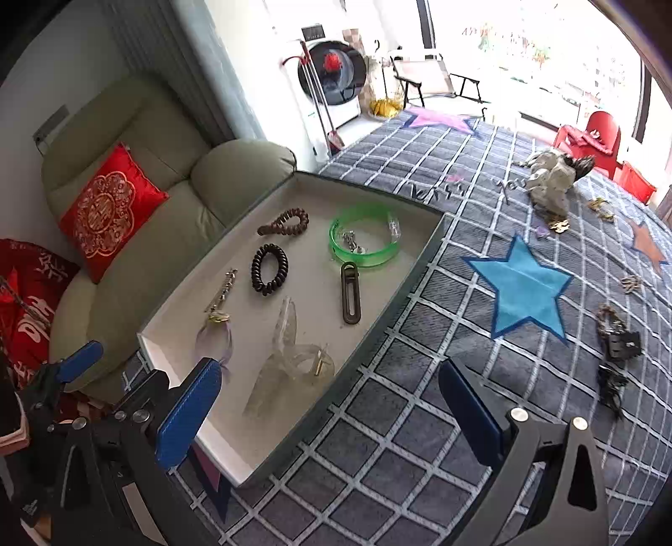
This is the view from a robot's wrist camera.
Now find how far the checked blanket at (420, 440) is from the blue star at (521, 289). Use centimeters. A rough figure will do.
17 cm
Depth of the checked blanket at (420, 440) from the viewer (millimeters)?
157 mm
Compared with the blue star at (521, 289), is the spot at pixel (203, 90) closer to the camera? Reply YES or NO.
NO
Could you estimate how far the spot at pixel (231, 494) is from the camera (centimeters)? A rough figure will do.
16 cm
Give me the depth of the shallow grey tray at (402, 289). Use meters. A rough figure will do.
0.20 m
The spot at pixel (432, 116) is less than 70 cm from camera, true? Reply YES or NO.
YES
